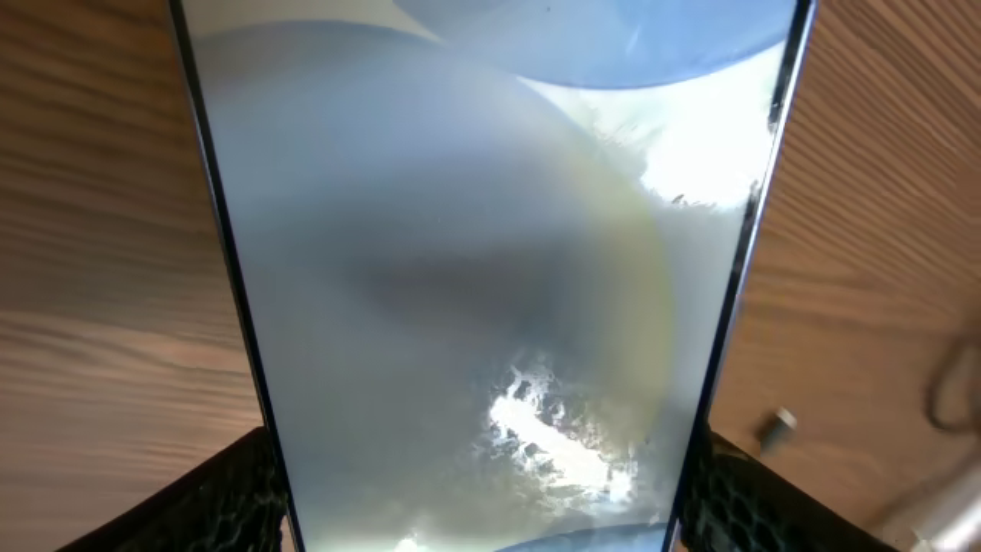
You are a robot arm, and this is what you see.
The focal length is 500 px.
how far left-right is the phone at (477, 261) relative to the hand

left by 0.1 cm

From the wrist camera's point of view, how high or low is the phone at (477, 261) relative to the gripper's aim?

up by 4.2 cm

From the camera, how far is the phone at (477, 261)?

7.2 cm

